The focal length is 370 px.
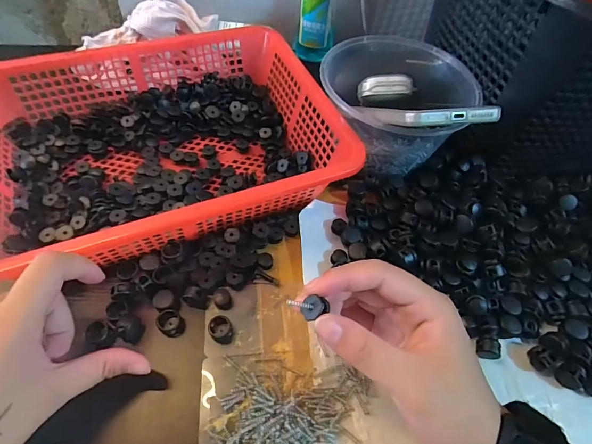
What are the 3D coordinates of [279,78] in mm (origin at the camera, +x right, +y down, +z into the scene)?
(-17, -151, 384)

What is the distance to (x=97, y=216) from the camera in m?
0.30

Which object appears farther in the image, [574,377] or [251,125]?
[251,125]

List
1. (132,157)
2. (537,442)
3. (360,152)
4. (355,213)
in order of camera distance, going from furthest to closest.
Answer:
(132,157) → (355,213) → (360,152) → (537,442)

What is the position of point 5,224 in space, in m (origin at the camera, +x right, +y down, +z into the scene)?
(-0.226, 0.002, 0.285)

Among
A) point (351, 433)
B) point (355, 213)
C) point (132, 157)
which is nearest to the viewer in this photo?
point (351, 433)

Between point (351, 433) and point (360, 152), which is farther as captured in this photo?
point (360, 152)

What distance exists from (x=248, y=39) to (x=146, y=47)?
0.344ft

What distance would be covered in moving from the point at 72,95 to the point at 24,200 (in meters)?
0.12

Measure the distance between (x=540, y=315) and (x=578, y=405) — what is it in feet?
0.21

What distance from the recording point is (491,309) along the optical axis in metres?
0.29

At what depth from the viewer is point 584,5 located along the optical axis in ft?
0.81

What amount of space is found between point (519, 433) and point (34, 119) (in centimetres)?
45.4

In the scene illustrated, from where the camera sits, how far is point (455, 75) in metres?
0.36

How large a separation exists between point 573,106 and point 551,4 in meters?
0.09

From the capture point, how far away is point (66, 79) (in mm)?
350

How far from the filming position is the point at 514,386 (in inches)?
10.49

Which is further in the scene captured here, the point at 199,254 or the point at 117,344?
the point at 199,254

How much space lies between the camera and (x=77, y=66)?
13.74 inches

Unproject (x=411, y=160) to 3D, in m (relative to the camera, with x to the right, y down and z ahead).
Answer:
(0.110, -0.058, 0.347)

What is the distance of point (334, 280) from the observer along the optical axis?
19.8 cm

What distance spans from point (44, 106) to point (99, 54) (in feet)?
0.24

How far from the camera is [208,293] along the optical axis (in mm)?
286
